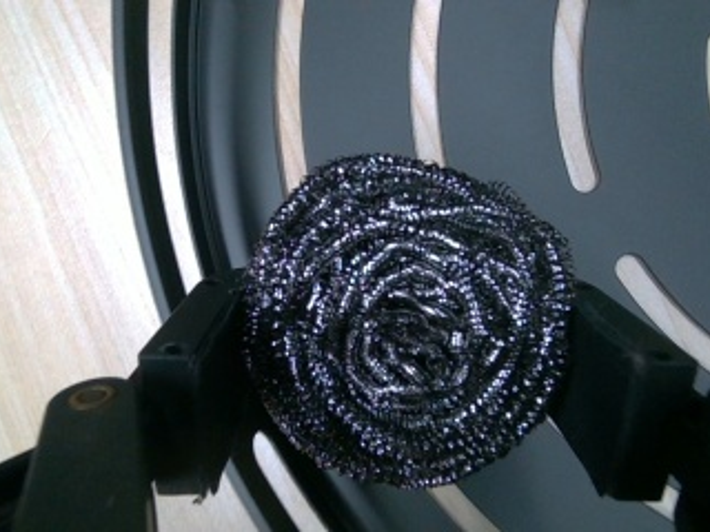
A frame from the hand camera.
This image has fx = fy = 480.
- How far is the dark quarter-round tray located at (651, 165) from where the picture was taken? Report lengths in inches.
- 5.3 inches
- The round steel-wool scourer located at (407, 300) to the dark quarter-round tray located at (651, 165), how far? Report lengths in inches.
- 4.3 inches
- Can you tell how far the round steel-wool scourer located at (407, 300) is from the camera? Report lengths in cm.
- 6.5 centimeters
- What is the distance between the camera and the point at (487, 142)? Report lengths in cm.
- 13.9 centimeters
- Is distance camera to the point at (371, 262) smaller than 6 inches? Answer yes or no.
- yes
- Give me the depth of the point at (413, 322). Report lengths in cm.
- 6.4 centimeters
